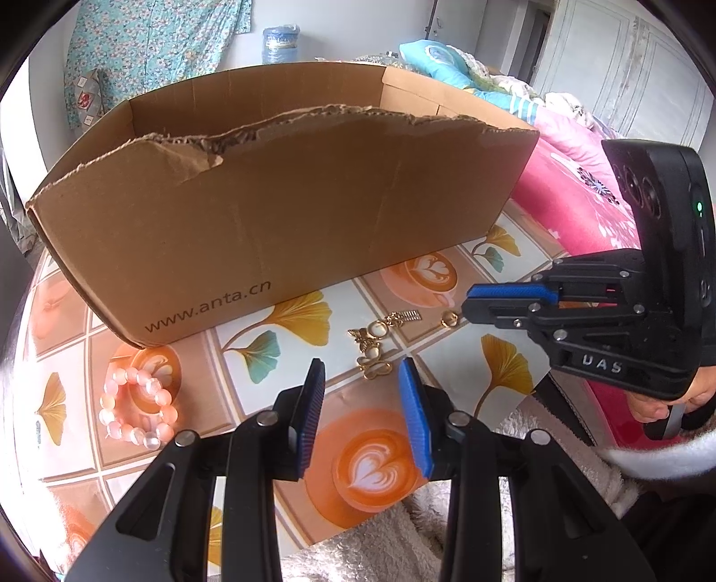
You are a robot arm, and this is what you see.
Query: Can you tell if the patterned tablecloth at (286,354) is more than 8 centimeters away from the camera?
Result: yes
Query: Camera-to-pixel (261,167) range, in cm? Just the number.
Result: 8.6
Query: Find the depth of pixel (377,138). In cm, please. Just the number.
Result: 10.0
